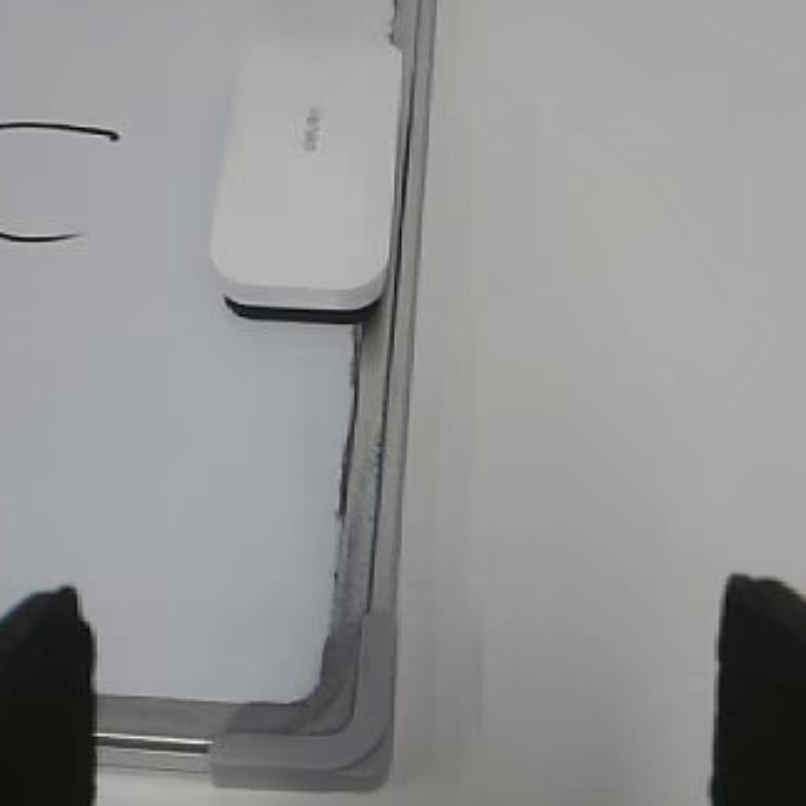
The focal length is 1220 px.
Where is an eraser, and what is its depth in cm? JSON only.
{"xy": [310, 170], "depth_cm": 43.3}
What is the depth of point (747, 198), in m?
0.477
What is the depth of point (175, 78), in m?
0.498
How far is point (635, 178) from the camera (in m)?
0.481
